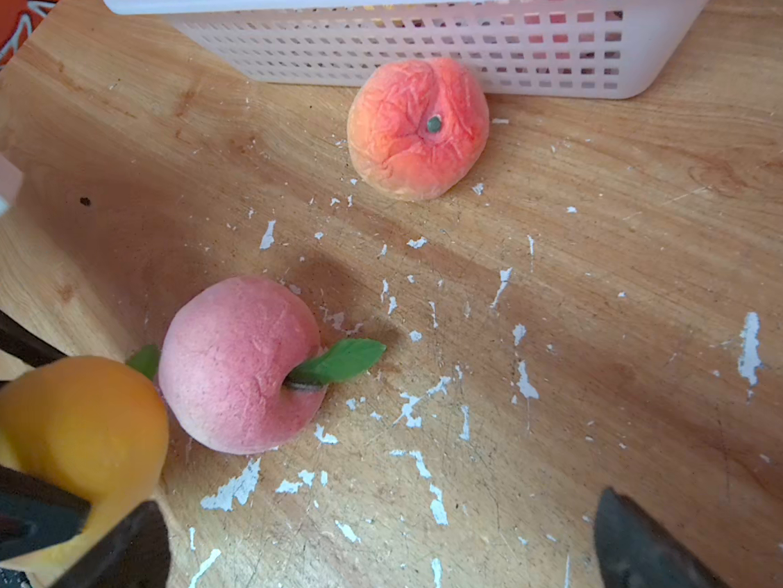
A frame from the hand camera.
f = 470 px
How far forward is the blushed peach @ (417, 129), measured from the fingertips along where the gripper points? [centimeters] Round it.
16 centimeters ahead.
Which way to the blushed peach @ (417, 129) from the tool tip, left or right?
Should be right.
